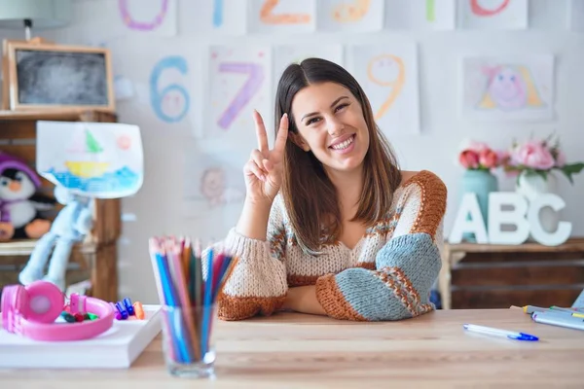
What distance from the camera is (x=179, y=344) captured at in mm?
820

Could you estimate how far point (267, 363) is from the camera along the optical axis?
2.91ft

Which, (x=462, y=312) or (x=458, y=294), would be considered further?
(x=458, y=294)

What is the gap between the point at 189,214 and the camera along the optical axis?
8.74 feet

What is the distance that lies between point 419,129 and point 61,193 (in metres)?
1.37

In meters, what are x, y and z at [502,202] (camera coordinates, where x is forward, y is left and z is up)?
(2.42, -0.76, -0.03)

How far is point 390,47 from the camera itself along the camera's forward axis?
104 inches

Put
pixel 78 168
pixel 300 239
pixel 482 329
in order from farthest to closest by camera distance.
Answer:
pixel 78 168 → pixel 300 239 → pixel 482 329

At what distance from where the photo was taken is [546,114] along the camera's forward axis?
105 inches

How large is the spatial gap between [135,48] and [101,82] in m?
0.24

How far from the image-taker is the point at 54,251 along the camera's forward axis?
238 centimetres

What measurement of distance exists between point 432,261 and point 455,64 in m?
1.57

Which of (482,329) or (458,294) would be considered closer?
(482,329)

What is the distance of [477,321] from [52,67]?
74.2 inches

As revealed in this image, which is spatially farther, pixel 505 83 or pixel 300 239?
pixel 505 83

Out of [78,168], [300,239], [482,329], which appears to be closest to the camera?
[482,329]

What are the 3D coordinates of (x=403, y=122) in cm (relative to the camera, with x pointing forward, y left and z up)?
(265, -44, 28)

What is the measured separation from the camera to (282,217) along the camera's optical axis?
1514 millimetres

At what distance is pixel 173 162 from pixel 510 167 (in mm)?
1278

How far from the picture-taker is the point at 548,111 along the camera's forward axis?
2.66 metres

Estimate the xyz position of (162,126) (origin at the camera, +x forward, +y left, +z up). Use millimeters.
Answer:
(2645, 510, 265)

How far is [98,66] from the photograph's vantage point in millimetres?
2490

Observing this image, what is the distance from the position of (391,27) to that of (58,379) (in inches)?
83.9
